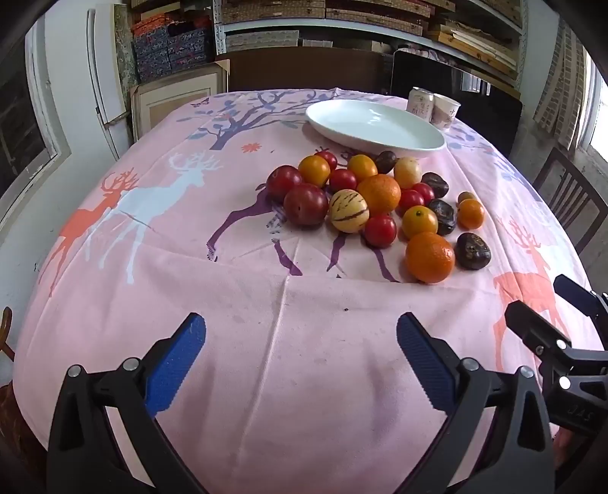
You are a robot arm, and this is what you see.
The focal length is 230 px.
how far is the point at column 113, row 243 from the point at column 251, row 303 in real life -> Roughly 0.181 m.
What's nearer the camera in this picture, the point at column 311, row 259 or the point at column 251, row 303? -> The closer one is the point at column 251, row 303.
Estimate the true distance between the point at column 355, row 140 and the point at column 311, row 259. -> Roughly 0.190 m in a straight line.
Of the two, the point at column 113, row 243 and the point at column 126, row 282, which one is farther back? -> The point at column 113, row 243, by depth.
